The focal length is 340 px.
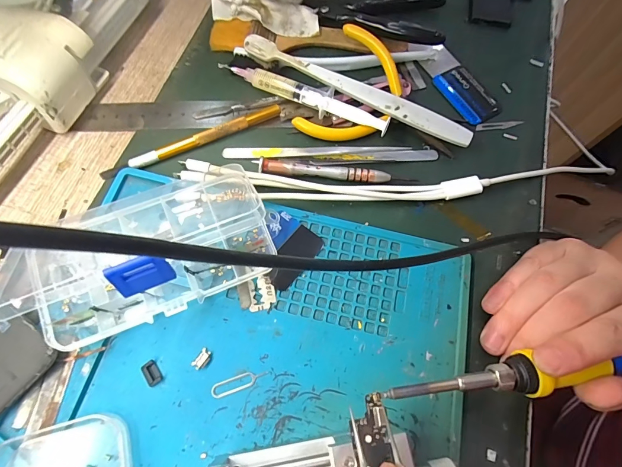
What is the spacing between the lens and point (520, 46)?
30.4 cm

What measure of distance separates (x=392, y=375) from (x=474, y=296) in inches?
2.97

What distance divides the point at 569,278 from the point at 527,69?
7.87 inches

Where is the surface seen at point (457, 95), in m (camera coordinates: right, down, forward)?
(0.119, -0.112, 0.277)

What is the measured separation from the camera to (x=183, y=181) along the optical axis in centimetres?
23.5

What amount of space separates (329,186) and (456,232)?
0.093 metres

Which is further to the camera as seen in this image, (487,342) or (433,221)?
(433,221)

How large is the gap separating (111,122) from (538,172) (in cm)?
32.1

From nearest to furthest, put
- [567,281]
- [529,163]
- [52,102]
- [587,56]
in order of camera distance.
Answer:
[567,281] → [52,102] → [529,163] → [587,56]

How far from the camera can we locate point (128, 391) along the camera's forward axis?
190 millimetres

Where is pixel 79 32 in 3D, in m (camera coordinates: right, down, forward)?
(-0.156, -0.135, 0.229)

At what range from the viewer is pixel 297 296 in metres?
0.216

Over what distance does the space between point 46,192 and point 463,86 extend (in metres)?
0.326

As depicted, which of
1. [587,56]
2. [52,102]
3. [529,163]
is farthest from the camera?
[587,56]

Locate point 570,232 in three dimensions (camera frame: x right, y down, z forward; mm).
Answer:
(766, -4, 1008)

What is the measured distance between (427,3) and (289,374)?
33.0cm

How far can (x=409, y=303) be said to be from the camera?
0.216 metres

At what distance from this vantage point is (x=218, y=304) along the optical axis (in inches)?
8.30

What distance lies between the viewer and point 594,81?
669mm

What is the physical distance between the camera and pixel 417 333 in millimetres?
210

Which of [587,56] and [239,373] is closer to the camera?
[239,373]

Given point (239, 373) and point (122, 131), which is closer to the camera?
point (239, 373)

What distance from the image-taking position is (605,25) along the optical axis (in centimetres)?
71.0
